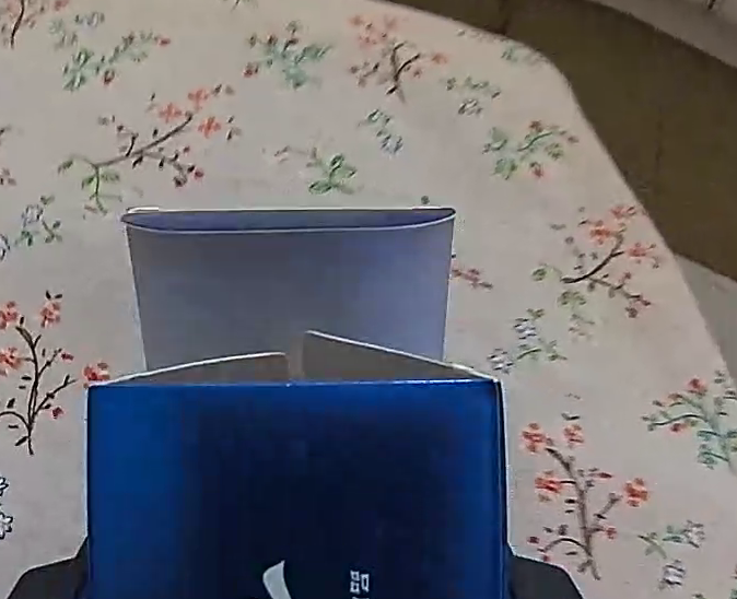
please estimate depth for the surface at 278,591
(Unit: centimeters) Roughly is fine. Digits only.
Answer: 8
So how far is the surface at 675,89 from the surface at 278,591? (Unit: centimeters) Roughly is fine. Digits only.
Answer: 85
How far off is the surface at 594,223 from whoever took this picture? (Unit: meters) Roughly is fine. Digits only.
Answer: 0.30
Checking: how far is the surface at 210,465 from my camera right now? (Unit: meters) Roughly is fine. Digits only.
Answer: 0.08
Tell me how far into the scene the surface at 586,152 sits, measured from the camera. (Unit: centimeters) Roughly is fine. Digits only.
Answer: 31
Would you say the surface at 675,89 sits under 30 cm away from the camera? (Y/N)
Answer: N.
